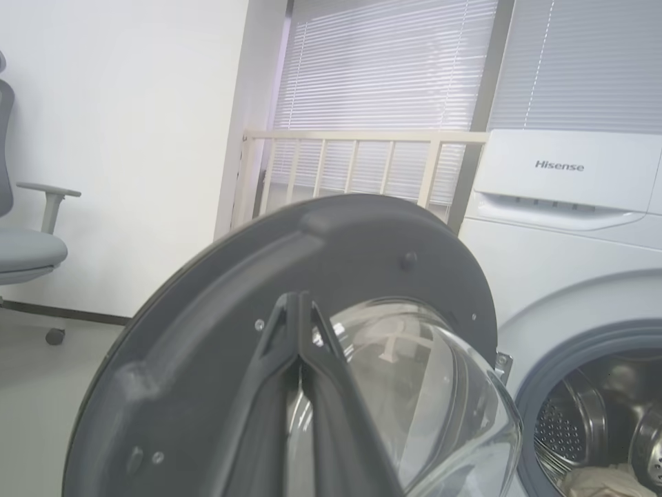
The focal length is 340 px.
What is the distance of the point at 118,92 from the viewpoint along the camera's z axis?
1152 millimetres

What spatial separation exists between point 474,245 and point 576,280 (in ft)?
0.39

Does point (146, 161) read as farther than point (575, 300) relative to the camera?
Yes

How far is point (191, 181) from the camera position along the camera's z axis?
1.28 m

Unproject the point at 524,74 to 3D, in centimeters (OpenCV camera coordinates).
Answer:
(46.2, -41.4, 80.8)

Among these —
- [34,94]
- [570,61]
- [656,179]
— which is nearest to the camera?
[656,179]

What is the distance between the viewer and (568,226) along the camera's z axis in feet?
1.32

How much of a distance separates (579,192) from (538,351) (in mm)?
203

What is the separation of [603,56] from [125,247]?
5.174 ft

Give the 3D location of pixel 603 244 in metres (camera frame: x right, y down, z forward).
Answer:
(0.304, -0.004, 0.387)

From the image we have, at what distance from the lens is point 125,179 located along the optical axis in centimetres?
123.2

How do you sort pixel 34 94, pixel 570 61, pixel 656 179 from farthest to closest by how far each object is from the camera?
pixel 34 94 > pixel 570 61 > pixel 656 179

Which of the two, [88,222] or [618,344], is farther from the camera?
[88,222]

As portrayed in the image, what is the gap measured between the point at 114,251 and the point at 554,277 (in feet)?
4.69

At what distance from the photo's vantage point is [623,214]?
376mm

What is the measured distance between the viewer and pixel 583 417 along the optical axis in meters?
0.47

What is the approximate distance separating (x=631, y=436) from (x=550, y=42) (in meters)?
0.80

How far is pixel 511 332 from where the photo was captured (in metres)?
0.46

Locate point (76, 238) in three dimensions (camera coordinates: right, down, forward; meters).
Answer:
(-1.000, -0.038, 1.243)

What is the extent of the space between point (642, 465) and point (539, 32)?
0.86m

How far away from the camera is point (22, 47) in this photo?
3.423 feet

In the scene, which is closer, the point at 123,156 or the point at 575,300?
the point at 575,300

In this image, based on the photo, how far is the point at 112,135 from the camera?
118.4 cm
